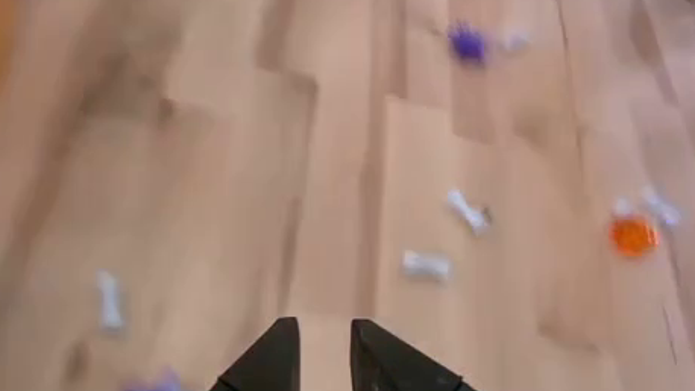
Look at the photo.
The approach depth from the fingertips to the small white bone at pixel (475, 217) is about 17.0 centimetres.
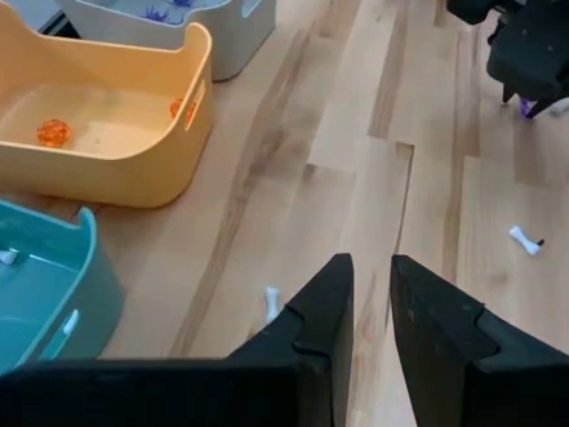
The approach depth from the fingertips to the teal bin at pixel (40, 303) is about 13.4 centimetres.
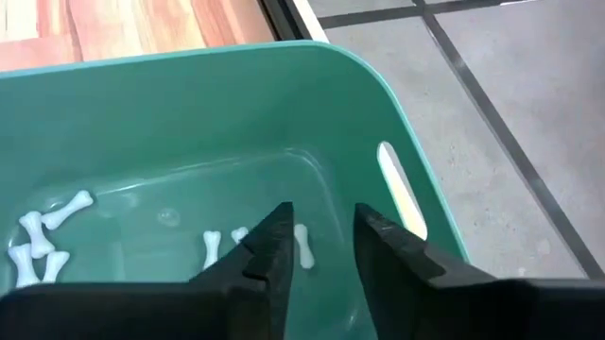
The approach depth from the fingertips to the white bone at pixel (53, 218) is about 4.6 centimetres.
